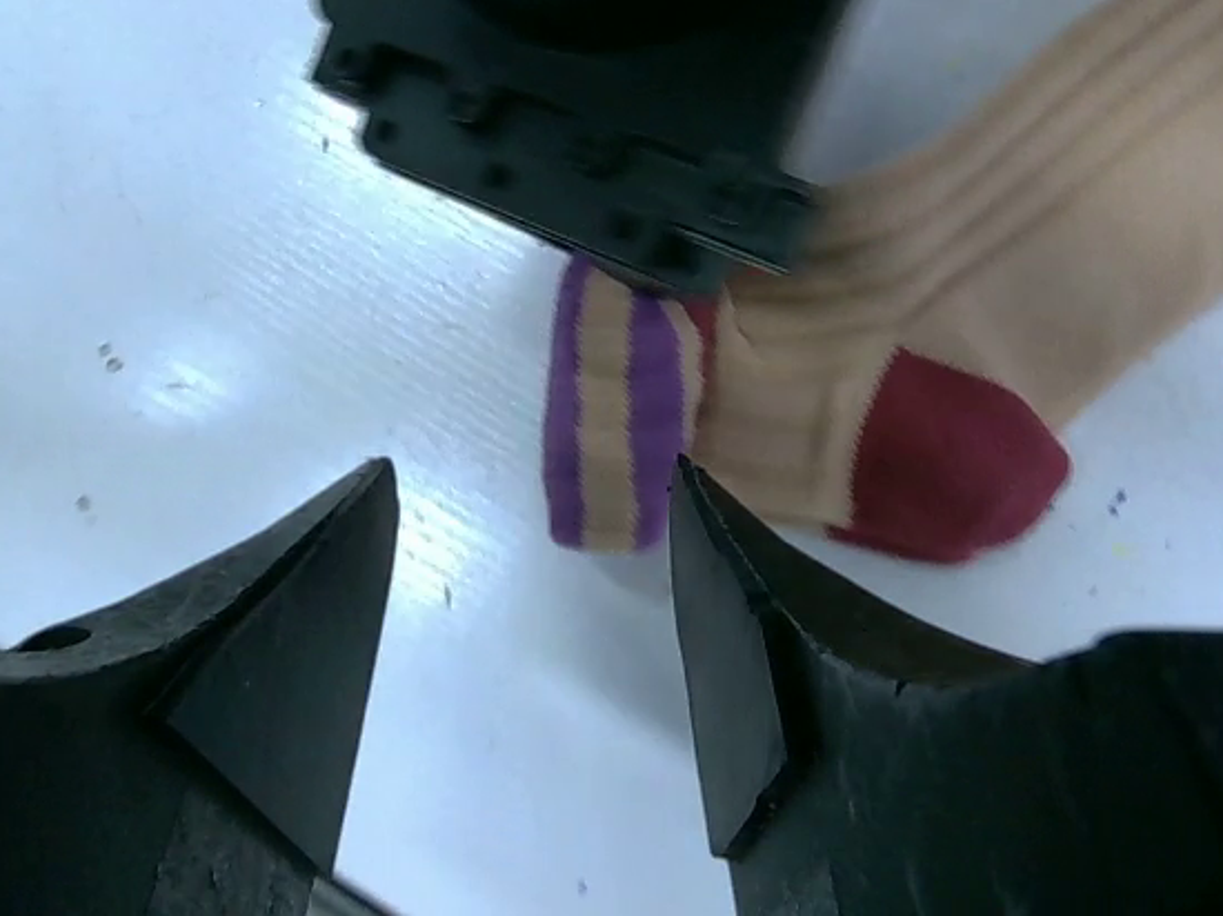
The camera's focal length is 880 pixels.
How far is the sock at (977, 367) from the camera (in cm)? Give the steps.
True size ≈ 8.9 cm
Opposite edges: (876, 173), (1048, 502)
Size in pixels = √((1048 - 876)² + (502 - 173)²) = 371 px
Distance = focal length · true size / size in pixels = 880 · 8.9 / 371 = 21.1 cm
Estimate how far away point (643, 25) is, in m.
0.108
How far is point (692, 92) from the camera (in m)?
0.112
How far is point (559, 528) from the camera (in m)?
0.193
